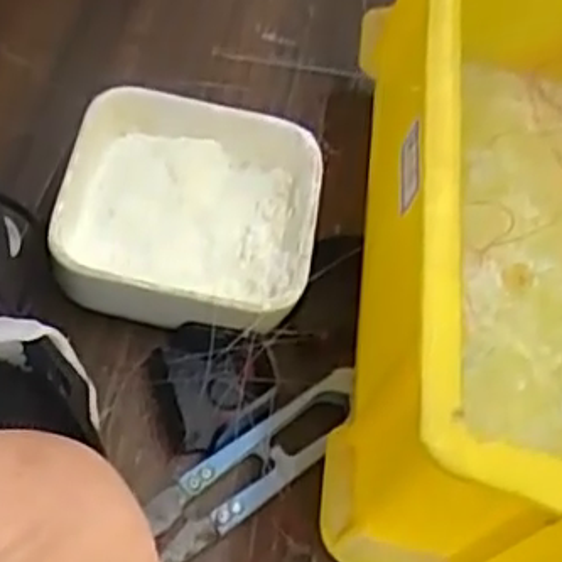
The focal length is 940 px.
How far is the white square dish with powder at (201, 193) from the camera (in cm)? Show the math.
Edges: (57, 193), (313, 249)
Physical size ≈ 8.8 cm
Size in pixels = √((313 - 57)² + (249 - 193)²) = 262 px
Distance from the camera = focal length × physical size / size in pixels = 940 × 8.8 / 262 = 31.6 cm
